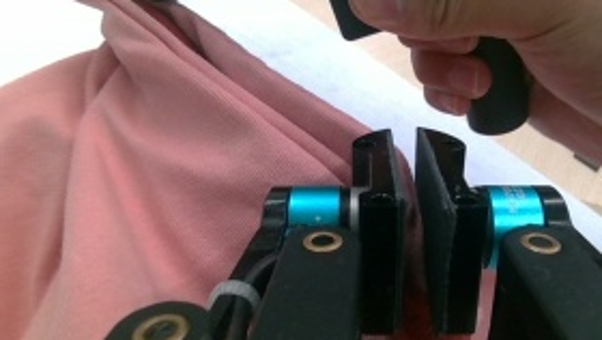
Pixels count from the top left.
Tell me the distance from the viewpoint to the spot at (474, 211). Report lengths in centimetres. ~7.7 cm
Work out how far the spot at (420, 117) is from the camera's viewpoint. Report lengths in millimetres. ~279 mm
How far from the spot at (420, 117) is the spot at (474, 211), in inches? ~8.3 in
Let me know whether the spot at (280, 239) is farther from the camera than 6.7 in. no
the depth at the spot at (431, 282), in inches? ~3.5 in
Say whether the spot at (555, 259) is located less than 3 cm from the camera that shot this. no
